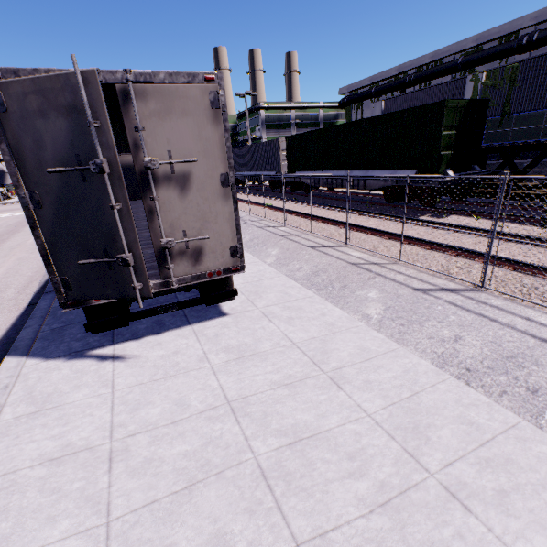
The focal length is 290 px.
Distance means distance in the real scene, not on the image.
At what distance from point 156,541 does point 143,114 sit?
14.5 ft

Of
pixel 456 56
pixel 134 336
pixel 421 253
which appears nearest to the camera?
pixel 134 336

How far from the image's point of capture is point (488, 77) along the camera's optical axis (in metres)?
17.9

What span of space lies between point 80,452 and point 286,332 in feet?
9.66

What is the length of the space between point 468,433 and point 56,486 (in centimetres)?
384

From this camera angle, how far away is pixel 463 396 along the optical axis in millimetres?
3222

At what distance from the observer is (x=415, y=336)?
469cm

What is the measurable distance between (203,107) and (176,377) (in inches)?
144

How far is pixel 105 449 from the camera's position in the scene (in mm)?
2887

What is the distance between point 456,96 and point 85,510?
25.9 metres

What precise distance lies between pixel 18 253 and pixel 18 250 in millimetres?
688

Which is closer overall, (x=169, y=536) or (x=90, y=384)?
(x=169, y=536)

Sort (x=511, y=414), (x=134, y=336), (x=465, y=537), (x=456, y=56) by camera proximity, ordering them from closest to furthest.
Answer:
(x=465, y=537), (x=511, y=414), (x=134, y=336), (x=456, y=56)

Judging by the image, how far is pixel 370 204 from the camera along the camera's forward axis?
551 inches

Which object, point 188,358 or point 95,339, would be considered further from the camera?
point 95,339

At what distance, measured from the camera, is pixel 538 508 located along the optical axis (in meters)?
2.17

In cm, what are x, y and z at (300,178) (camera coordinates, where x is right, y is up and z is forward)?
(191, 664, 2069)

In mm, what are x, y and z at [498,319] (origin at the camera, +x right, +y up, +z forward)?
(3709, -759, 4877)

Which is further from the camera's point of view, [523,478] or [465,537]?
[523,478]

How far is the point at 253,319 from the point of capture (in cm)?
516

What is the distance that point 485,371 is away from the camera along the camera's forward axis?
12.6 ft

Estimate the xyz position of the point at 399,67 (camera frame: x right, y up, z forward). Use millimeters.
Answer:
(13005, 21199, 30963)

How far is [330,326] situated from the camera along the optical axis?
4.76m
